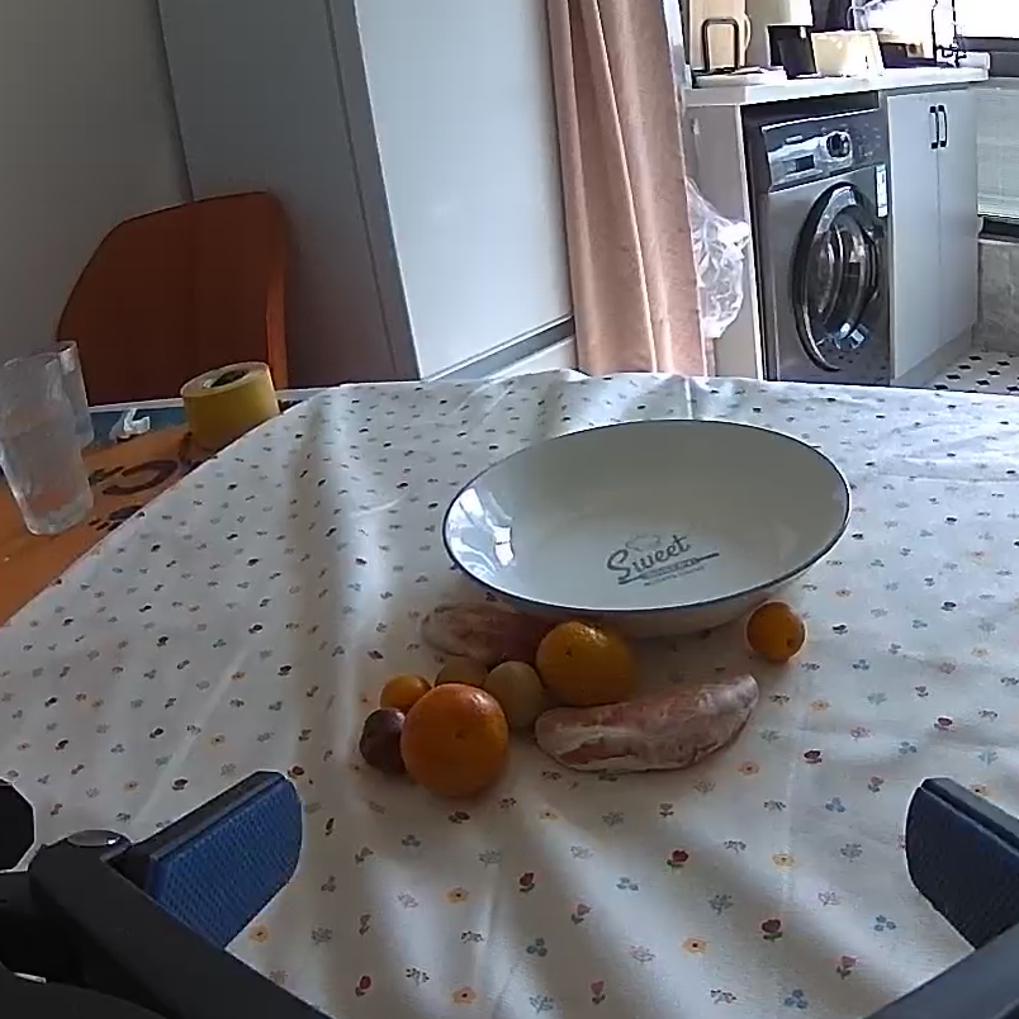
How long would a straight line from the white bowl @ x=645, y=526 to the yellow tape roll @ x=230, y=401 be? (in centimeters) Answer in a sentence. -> From the white bowl @ x=645, y=526 to the yellow tape roll @ x=230, y=401 it is 40.5 centimeters.
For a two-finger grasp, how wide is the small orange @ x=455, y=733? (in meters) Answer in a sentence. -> The span of the small orange @ x=455, y=733 from edge to edge is 0.041 meters.
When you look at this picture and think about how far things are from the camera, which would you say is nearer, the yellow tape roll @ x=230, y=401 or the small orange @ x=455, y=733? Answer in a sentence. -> Of the yellow tape roll @ x=230, y=401 and the small orange @ x=455, y=733, the one in front from the camera's view is the small orange.
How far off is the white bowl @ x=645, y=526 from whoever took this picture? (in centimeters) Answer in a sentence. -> Measured from the camera, the white bowl @ x=645, y=526 is 51.6 centimeters away.
